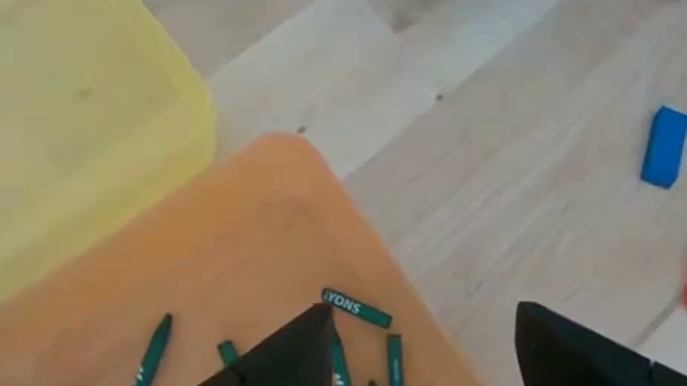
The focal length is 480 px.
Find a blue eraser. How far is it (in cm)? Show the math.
Position in the image: (671, 120)
Edge pixels: (657, 186), (673, 110)
Size in pixels = sqrt((673 - 657)**2 + (186 - 110)**2) = 78 px
True size ~ 5.0 cm
Distance from the camera = focal length * true size / size in pixels = 480 * 5.0 / 78 = 30.8 cm
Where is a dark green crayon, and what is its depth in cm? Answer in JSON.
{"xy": [361, 311], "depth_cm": 26.3}
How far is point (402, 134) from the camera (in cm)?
28.3
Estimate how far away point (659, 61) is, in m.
0.32
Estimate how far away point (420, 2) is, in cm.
29.5
